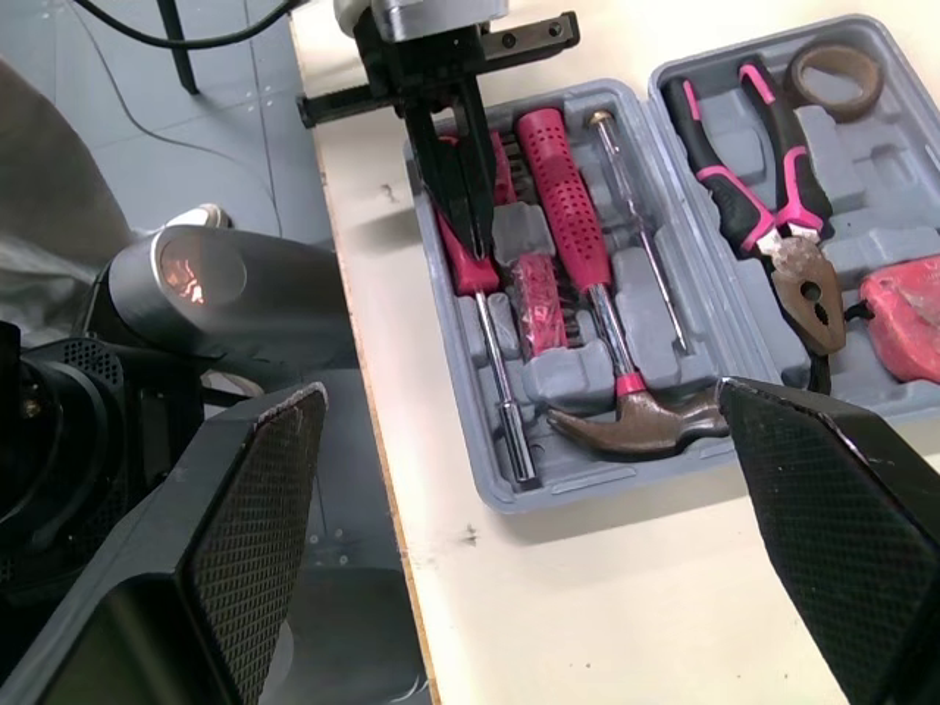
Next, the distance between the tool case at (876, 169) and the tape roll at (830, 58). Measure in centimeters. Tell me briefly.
About 6.7 centimetres, straight-line.
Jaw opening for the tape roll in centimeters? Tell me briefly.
Somewhere near 4.4 centimetres.
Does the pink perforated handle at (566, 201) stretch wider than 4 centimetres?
Nope.
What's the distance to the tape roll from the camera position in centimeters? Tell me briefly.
Depth: 29.2 centimetres.
